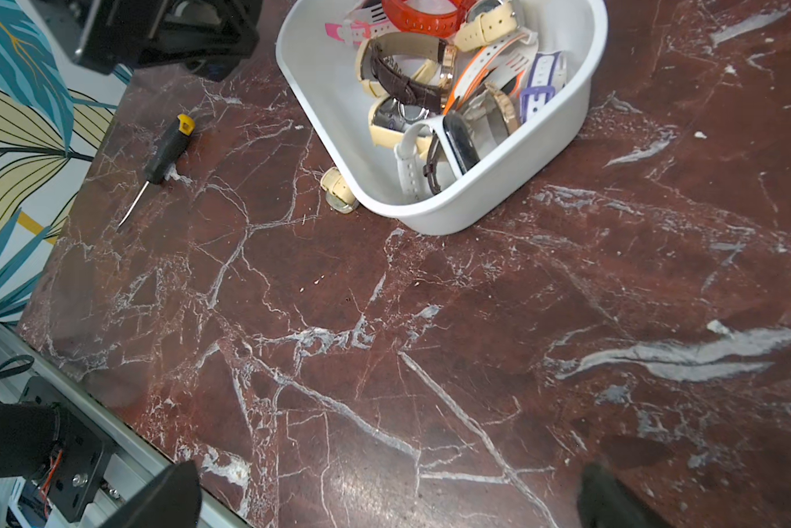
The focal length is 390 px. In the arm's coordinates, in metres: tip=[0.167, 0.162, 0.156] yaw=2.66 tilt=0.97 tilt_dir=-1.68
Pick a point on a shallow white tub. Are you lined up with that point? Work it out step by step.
Shallow white tub: pixel (436, 218)
Spot straight below the gripper: (506, 462)
Error right in the picture: about -0.016 m
Error up in the picture: about 0.120 m
Picture right, in the arm's axes = (cos(yaw), sin(yaw)) = (cos(2.66), sin(2.66)) = (-0.886, 0.463)
Picture up, in the arm's axes = (-sin(yaw), cos(yaw)) = (-0.463, -0.886)
Move = error right * picture right + error up * picture up = -0.016 * (-0.886, 0.463) + 0.120 * (-0.463, -0.886) = (-0.041, -0.114) m
New position = tip + move = (0.167, 0.162) + (-0.041, -0.114) = (0.126, 0.048) m
Distance to move = sqrt((-0.041)^2 + (-0.114)^2) = 0.121 m
Lined up (within 0.02 m)? 0.121 >= 0.02, so no
